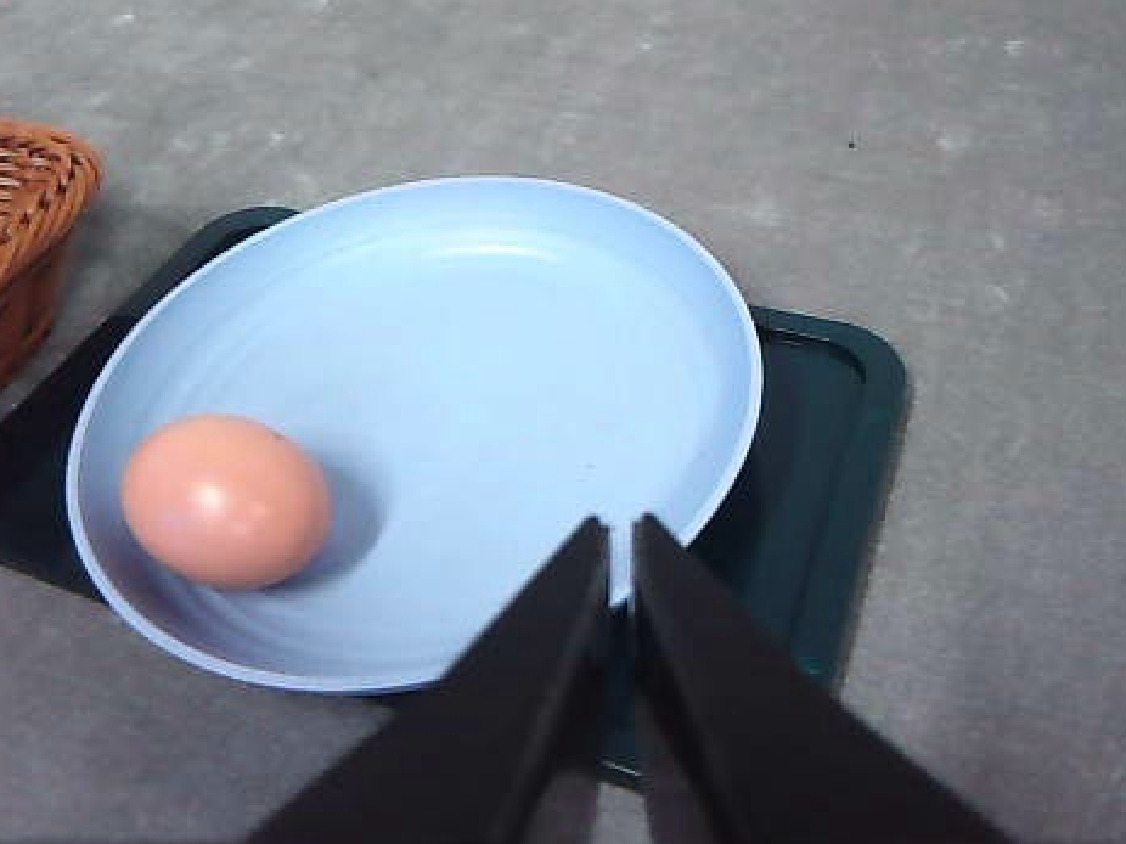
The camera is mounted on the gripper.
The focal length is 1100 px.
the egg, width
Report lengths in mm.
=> 52 millimetres
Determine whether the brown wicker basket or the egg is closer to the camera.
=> The egg
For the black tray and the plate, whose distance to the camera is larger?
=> The plate
